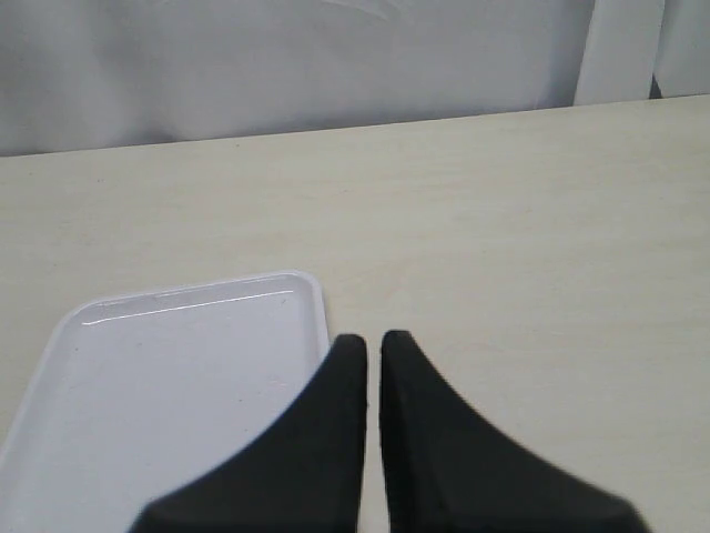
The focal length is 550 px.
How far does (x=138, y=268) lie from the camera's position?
1.575 feet

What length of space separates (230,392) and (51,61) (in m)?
0.500

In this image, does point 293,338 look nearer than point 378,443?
No

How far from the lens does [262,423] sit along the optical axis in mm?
337

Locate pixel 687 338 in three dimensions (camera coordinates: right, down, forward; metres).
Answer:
(0.222, 0.063, 0.368)

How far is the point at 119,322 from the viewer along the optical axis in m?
0.425

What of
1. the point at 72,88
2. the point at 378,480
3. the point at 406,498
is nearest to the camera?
the point at 406,498

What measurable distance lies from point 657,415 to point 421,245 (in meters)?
0.217

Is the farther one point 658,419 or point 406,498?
point 658,419

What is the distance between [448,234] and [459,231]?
1.1 cm

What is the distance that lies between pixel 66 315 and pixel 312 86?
0.399 m

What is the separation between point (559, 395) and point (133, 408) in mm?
269

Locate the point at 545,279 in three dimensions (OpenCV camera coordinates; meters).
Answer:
(0.148, 0.028, 0.426)

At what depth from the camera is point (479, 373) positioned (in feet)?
1.170

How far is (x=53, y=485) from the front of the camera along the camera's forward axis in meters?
0.314

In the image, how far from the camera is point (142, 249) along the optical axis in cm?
50.4

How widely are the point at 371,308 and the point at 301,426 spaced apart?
0.338 meters

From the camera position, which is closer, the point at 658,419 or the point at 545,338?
the point at 658,419

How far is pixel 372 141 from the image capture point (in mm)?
661

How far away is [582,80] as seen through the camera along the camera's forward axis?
67.7 centimetres

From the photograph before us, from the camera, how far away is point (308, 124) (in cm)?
71.2

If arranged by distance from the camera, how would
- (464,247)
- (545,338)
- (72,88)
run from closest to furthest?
(545,338)
(464,247)
(72,88)

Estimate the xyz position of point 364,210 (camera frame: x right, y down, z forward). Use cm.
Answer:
(1.0, -3.2, 53.0)
